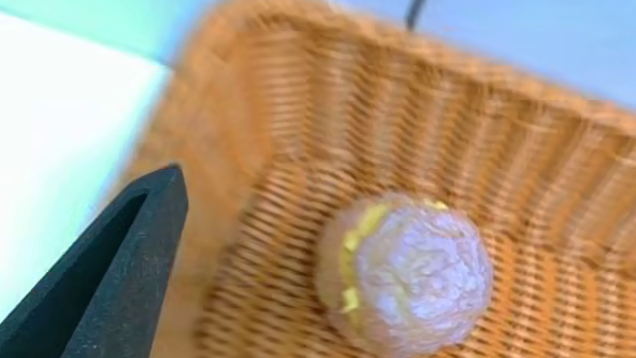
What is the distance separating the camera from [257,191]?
0.35m

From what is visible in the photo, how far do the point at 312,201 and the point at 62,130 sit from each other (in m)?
0.13

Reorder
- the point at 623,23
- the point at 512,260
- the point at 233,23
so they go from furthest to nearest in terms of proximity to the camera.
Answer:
the point at 512,260, the point at 233,23, the point at 623,23

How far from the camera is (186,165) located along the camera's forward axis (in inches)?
11.18

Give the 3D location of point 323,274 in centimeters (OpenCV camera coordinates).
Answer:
(0.3, 4.1, 30.1)

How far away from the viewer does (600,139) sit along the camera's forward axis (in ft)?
1.01

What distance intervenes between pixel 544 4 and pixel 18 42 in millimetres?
269

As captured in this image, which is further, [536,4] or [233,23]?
[233,23]

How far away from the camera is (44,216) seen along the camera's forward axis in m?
0.34

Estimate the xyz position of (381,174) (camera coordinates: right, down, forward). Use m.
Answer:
(0.033, -0.002, 0.357)

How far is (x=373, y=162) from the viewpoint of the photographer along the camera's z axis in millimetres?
354

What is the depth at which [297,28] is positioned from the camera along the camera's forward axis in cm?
30.9

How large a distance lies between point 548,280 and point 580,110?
0.308 ft

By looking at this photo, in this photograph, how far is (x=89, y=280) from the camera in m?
0.10

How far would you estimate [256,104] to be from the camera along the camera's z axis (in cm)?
33.0

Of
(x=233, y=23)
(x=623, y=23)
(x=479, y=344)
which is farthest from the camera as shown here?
(x=479, y=344)

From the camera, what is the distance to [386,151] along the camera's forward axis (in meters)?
0.35

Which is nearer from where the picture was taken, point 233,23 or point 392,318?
point 392,318

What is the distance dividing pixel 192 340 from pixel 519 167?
6.74 inches

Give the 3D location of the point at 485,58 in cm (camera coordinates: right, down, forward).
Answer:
(7.5, -5.4, 31.0)

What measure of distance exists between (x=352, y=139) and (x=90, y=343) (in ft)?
0.89
